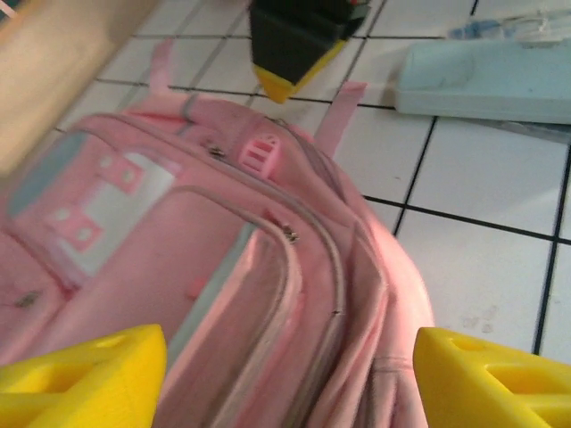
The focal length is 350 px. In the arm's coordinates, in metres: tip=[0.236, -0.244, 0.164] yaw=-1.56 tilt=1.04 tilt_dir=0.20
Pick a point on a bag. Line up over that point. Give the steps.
Bag: at (191, 214)
Spot straight below the gripper: (351, 387)
Gap right in the picture ≈ -0.104 m
Gap up in the picture ≈ 0.115 m
Picture right, in the arm's axes = (cos(yaw), sin(yaw)) = (cos(-1.56), sin(-1.56)) = (0.011, -1.000)
Picture up, in the arm's axes = (-sin(yaw), cos(yaw)) = (1.000, 0.011)
Move = gap right · picture right + gap up · picture up = -0.104 · (0.011, -1.000) + 0.115 · (1.000, 0.011) = (0.114, 0.105) m
New position = tip + move = (0.236, -0.244) + (0.114, 0.105) = (0.350, -0.139) m
Distance to move = √(0.114² + 0.105²) = 0.155 m
Already lined up (within 0.02 m)? 0.155 ≥ 0.02, so no
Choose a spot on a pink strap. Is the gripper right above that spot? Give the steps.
Pink strap: at (334, 124)
Spot straight below the gripper: (351, 387)
Gap right in the picture ≈ -0.001 m
Gap up in the picture ≈ 0.236 m
Picture right, in the arm's axes = (cos(yaw), sin(yaw)) = (cos(-1.56), sin(-1.56)) = (0.011, -1.000)
Picture up, in the arm's axes = (-sin(yaw), cos(yaw)) = (1.000, 0.011)
Move = gap right · picture right + gap up · picture up = -0.001 · (0.011, -1.000) + 0.236 · (1.000, 0.011) = (0.236, 0.004) m
New position = tip + move = (0.236, -0.244) + (0.236, 0.004) = (0.472, -0.240) m
Distance to move = √(0.236² + 0.004²) = 0.236 m
Lined up (within 0.02 m)? 0.236 ≥ 0.02, so no
